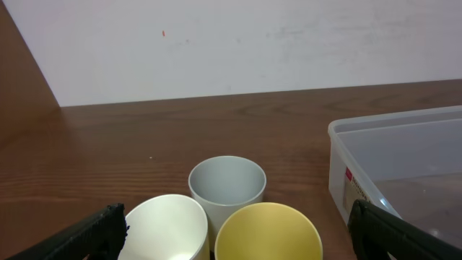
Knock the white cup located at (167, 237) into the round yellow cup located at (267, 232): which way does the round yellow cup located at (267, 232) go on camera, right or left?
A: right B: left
A

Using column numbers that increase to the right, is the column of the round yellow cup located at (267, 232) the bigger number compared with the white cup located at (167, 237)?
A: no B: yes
B

